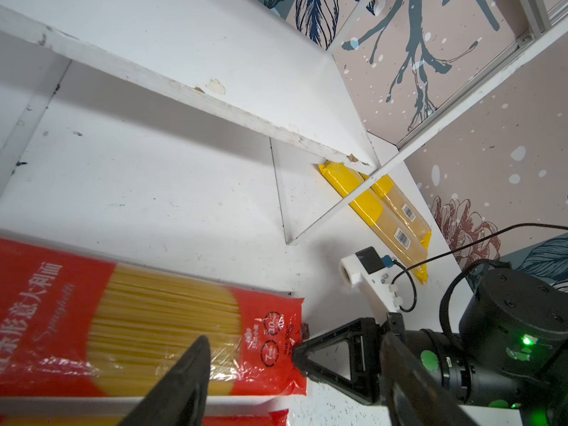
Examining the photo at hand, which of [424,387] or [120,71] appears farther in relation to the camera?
[120,71]

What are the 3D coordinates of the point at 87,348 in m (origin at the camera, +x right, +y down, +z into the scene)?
(-0.131, 0.085, 0.169)

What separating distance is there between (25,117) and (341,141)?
0.986 feet

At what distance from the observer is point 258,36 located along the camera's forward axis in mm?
221

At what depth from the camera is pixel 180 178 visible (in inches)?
11.71

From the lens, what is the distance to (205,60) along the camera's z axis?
15.6cm

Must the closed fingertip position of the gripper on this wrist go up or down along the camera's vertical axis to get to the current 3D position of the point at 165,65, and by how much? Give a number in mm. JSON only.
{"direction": "up", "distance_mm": 126}

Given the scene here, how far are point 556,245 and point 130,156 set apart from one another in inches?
32.95

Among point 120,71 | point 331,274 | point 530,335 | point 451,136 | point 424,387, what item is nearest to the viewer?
point 424,387

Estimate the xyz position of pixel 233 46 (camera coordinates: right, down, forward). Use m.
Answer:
(-0.039, -0.122, 0.186)

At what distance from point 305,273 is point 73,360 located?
236mm

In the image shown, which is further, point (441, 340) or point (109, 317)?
point (441, 340)

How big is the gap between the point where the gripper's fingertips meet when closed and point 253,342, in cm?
14.3

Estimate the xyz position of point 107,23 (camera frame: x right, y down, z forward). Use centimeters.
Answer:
(-9.0, -9.1, 12.5)

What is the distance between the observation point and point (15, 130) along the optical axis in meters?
0.23

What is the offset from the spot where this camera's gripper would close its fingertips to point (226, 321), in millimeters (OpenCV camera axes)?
(-54, 42, 125)

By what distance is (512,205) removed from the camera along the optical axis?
587 millimetres

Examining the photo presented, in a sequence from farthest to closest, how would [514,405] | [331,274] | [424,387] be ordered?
[331,274] > [514,405] > [424,387]

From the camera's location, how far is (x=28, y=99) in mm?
248

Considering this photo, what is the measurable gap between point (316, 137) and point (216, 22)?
4.56 inches

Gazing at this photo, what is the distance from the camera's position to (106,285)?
190 mm

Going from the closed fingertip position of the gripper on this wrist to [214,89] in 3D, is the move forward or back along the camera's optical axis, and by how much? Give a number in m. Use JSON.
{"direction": "forward", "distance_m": 0.053}

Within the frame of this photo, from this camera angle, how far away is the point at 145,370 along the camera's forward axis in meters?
0.18

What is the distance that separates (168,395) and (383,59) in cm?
71.8

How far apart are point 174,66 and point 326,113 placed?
0.436ft

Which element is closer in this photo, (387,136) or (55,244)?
(55,244)

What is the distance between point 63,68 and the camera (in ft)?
0.93
